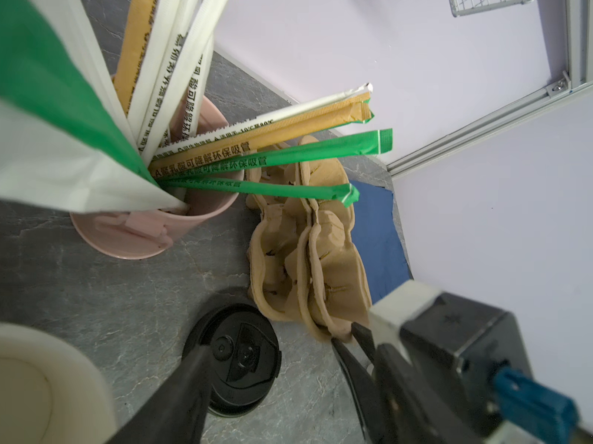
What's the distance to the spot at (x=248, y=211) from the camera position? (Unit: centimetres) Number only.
32.1
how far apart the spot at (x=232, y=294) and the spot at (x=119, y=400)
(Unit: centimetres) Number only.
12.1
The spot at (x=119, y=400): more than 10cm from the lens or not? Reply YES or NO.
YES
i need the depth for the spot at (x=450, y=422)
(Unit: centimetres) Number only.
6.2
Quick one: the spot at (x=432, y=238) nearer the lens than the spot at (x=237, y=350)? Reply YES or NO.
NO
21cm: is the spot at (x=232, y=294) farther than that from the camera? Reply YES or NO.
YES
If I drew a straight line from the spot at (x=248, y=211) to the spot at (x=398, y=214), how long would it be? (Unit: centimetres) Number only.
50.2
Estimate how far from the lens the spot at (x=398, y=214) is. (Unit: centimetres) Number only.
69.1
